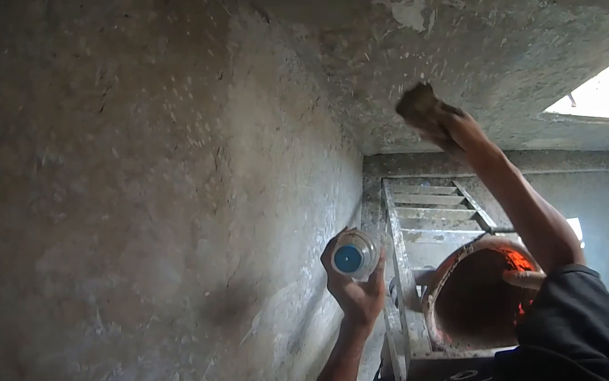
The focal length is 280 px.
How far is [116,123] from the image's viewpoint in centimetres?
23.5

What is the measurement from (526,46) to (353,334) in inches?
29.65

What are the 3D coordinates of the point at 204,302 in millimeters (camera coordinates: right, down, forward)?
(-154, 167, 384)

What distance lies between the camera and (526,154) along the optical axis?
1.725 meters

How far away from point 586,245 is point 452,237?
1988 mm

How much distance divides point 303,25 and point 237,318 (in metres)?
0.608

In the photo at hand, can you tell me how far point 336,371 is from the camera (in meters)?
0.370

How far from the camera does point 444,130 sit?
0.398 metres

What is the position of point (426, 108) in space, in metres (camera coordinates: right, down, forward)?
(0.194, -0.133, 0.415)

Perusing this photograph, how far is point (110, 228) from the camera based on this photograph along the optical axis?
234mm

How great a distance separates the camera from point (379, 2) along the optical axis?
45.6 cm

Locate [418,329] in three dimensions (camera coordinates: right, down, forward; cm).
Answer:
(19.9, 25.8, 44.2)

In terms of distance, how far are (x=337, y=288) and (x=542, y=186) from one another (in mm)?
2340

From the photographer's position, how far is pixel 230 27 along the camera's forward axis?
39.7 cm

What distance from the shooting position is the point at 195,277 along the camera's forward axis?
36.9 cm

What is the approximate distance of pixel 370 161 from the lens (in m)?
2.175
